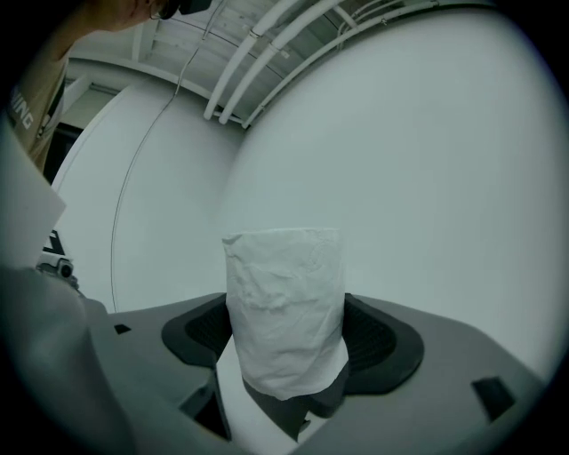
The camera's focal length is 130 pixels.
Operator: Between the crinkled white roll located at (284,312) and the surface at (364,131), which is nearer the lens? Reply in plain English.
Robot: Should be the crinkled white roll located at (284,312).
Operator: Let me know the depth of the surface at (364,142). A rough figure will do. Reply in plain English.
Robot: Roughly 225 millimetres from the viewpoint.
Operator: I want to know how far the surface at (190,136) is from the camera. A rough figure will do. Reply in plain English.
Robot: Depth: 990 millimetres.
